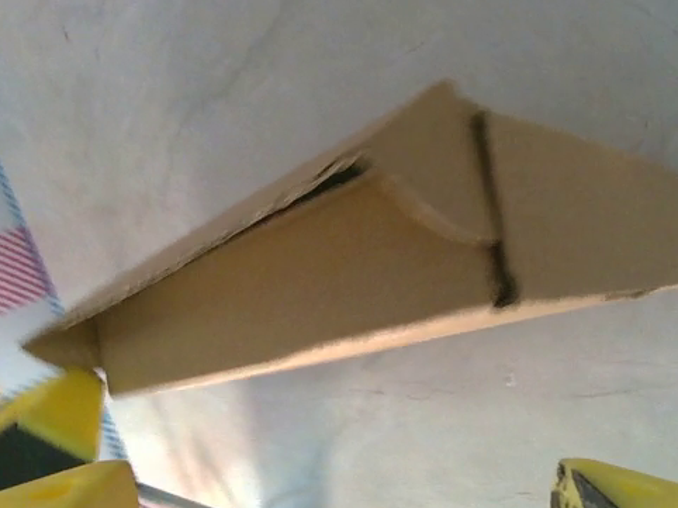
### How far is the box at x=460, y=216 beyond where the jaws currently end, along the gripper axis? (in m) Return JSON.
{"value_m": 0.033}

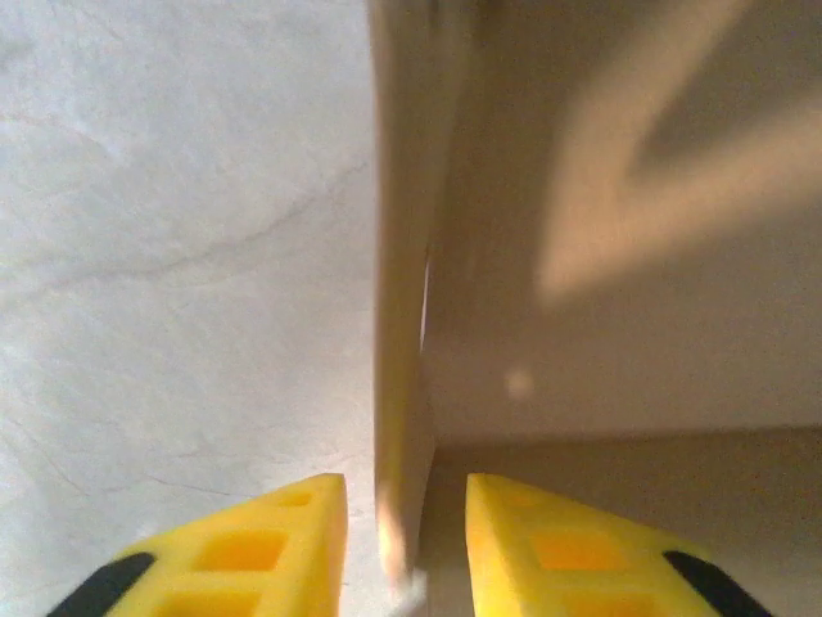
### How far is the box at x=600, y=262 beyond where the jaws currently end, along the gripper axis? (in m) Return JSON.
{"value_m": 0.137}

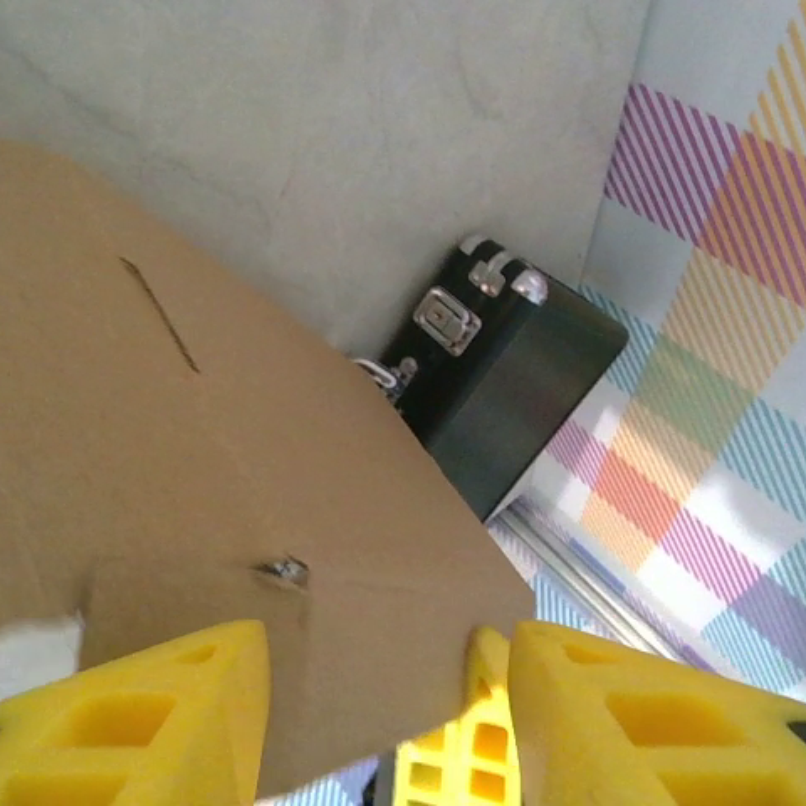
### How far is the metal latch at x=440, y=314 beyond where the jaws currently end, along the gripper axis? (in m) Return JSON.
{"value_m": 0.307}

